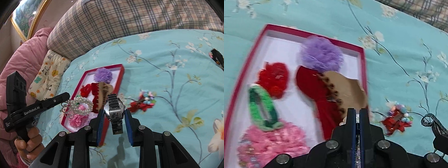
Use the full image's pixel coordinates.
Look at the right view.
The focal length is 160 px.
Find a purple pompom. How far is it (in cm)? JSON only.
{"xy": [321, 54], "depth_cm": 27.9}
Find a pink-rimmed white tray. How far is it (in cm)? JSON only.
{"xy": [362, 68], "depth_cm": 31.4}
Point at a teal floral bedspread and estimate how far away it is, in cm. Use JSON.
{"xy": [416, 47], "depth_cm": 43.3}
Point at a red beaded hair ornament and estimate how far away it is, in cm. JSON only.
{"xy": [396, 121], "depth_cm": 29.1}
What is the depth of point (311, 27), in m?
0.329
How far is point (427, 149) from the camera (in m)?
0.275
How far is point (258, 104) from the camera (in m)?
0.192
